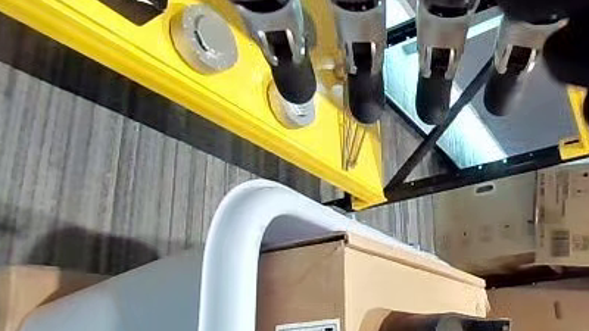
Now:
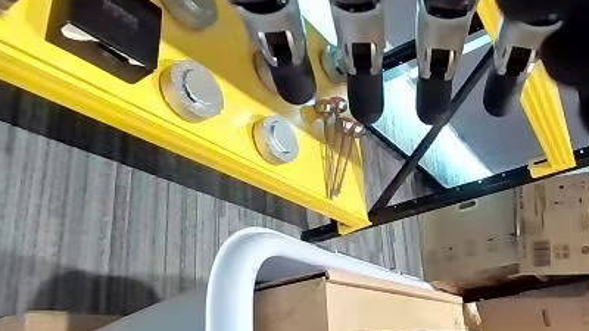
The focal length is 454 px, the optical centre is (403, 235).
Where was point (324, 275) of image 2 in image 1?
[343, 239]
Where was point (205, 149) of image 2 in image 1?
[215, 104]
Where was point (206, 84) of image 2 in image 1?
[220, 33]
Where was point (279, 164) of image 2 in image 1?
[293, 127]
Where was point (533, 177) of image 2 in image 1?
[562, 158]
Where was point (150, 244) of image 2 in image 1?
[155, 206]
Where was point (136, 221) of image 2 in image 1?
[140, 179]
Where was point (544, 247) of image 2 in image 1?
[562, 237]
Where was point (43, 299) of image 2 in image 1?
[39, 255]
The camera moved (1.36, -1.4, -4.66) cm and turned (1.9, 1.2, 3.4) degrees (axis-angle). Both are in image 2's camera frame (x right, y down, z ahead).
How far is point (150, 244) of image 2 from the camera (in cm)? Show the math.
Match in image 1: (155, 206)
Lens distortion: small
Without the rotation = (155, 206) rotated by (-1.9, -1.2, -3.4) degrees = (142, 236)
Parallax in x = 142 - 150 = -8 px, too small to triangulate
Estimated depth: about 71.6 cm
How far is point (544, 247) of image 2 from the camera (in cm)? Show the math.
Match in image 1: (562, 237)
Lens distortion: small
Without the rotation = (562, 237) rotated by (-1.9, -1.2, -3.4) degrees = (552, 243)
Parallax in x = 552 - 544 = 8 px, too small to triangulate
Estimated depth: about 143.1 cm
